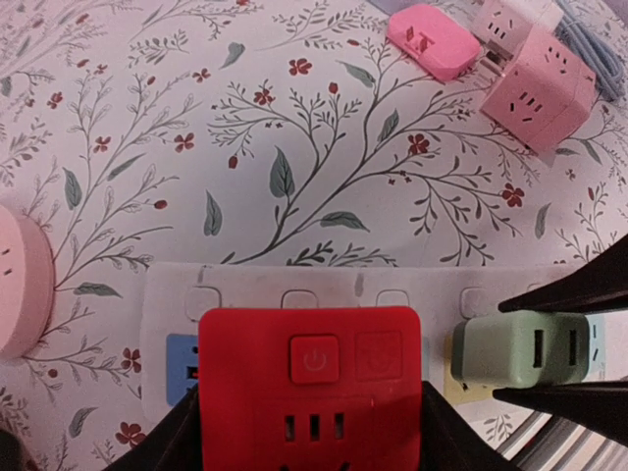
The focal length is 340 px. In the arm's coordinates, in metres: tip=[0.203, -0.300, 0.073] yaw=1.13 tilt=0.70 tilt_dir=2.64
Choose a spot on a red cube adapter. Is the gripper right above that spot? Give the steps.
Red cube adapter: pixel (312, 390)
Spot straight below the gripper: (312, 404)
Offset right in the image ≈ -0.001 m
Offset up in the image ≈ 0.009 m
Image right, in the arm's axes = (cos(yaw), sin(yaw)) = (cos(1.13), sin(1.13)) = (0.427, 0.904)
Image up, in the arm's axes = (-sin(yaw), cos(yaw)) = (-0.904, 0.427)
Move = offset right * image right + offset up * image up = -0.001 * (0.427, 0.904) + 0.009 * (-0.904, 0.427) = (-0.009, 0.003) m
New position = tip + move = (0.203, -0.300) + (-0.009, 0.003) = (0.194, -0.297) m
Distance to move = sqrt((-0.009)^2 + 0.003^2) = 0.009 m
Lined up (within 0.02 m)? 0.009 < 0.02, so yes
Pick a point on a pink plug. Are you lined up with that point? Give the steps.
Pink plug: pixel (26, 270)
Spot straight below the gripper: (312, 404)
Offset right in the image ≈ -0.159 m
Offset up in the image ≈ 0.041 m
Image right, in the arm's axes = (cos(yaw), sin(yaw)) = (cos(1.13), sin(1.13)) = (0.427, 0.904)
Image up, in the arm's axes = (-sin(yaw), cos(yaw)) = (-0.904, 0.427)
Move = offset right * image right + offset up * image up = -0.159 * (0.427, 0.904) + 0.041 * (-0.904, 0.427) = (-0.105, -0.126) m
New position = tip + move = (0.203, -0.300) + (-0.105, -0.126) = (0.098, -0.426) m
Distance to move = sqrt((-0.105)^2 + (-0.126)^2) = 0.164 m
Lined up (within 0.02 m)? 0.164 >= 0.02, so no
